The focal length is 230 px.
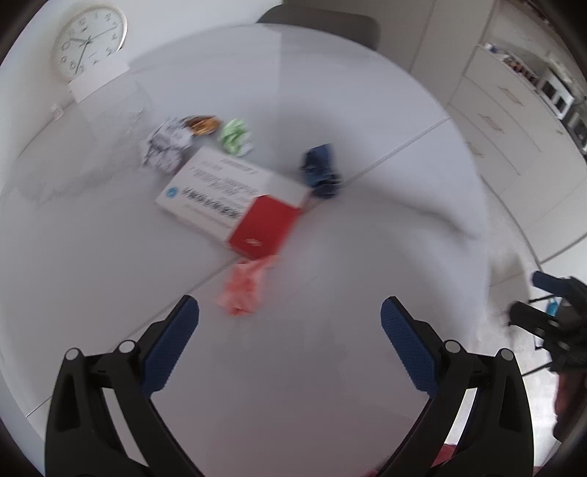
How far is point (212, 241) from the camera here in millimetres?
200

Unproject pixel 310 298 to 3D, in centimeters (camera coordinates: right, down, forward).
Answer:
(1.7, 5.0, 18.5)

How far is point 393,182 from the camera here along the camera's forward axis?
0.24m

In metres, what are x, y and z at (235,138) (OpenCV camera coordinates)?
(-0.061, -0.112, 0.229)

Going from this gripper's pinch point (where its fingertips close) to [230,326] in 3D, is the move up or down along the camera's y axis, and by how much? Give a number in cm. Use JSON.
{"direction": "down", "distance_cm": 3.7}

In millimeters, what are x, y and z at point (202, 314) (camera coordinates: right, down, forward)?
(-73, 63, 172)

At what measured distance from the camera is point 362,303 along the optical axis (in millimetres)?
185

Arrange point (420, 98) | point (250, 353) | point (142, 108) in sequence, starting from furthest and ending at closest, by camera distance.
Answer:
point (420, 98)
point (142, 108)
point (250, 353)

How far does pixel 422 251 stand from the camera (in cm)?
20.9

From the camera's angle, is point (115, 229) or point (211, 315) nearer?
point (211, 315)

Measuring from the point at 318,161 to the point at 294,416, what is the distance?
22.7 cm

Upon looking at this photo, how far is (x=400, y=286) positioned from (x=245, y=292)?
0.14m

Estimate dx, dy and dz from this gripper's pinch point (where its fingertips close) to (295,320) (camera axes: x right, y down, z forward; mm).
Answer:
(4, 32, 46)

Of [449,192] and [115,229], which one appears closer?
[115,229]

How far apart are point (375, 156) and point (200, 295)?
254mm

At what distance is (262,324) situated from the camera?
0.17 meters

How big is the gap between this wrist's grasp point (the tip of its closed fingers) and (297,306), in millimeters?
55

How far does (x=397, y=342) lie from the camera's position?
87 millimetres

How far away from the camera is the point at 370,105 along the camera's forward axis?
12.28 inches

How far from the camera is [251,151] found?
0.812 feet

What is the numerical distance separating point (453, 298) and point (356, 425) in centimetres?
16.0

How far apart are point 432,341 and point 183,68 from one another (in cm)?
58.9

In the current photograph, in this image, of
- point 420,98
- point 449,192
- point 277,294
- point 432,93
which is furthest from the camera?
point 432,93

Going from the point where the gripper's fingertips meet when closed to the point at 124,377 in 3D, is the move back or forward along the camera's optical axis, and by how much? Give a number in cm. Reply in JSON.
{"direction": "back", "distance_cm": 8.3}

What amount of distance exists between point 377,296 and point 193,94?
0.40 m

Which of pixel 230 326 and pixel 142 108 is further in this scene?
pixel 142 108

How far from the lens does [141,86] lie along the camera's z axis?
0.33 meters
